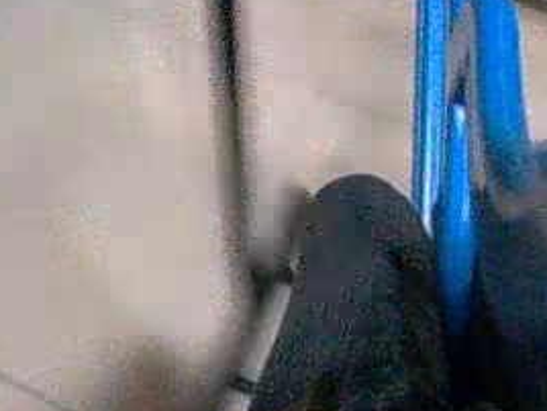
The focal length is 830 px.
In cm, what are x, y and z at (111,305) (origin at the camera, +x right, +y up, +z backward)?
(-17.3, -10.8, -93.1)

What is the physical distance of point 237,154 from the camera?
68.2 cm

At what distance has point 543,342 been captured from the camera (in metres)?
0.06

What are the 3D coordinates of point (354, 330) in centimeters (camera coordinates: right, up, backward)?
(0.7, -1.0, -6.7)

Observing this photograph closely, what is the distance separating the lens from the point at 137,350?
35.49 inches

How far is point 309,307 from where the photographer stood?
7.0 cm

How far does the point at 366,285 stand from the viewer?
0.07 m

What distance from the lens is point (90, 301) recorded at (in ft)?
3.07

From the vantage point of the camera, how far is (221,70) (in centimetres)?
62.1

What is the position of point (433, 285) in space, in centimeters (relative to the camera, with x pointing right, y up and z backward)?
(1.5, -0.7, -7.7)

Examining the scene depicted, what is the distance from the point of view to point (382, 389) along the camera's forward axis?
6.2cm

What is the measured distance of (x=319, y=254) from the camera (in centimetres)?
7.8
